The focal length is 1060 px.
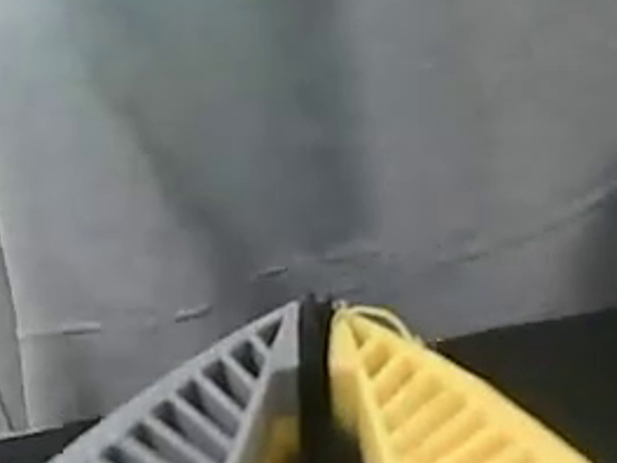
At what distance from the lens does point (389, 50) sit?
57.6 centimetres

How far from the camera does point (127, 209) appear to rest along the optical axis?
62.9cm

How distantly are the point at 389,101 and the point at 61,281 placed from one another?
0.223 m

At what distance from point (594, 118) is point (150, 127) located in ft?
0.830

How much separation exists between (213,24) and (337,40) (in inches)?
2.77

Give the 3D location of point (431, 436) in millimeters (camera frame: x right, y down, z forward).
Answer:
(12, 20, 105)

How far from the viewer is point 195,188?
62.6cm

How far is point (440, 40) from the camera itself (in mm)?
568

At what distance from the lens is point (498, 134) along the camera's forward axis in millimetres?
570

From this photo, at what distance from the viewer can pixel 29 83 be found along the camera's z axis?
2.044ft

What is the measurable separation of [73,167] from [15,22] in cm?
8.9

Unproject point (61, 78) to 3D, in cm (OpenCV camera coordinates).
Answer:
(-14.2, -8.9, 61.9)

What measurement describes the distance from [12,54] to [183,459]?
0.557m

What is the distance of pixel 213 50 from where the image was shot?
1.963ft

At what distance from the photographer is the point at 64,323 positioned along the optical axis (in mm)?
645

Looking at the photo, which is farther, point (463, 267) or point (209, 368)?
point (463, 267)

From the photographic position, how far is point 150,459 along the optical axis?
101 millimetres

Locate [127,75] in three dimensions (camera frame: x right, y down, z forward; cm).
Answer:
(-10.4, -9.0, 61.5)

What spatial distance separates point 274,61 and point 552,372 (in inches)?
9.97
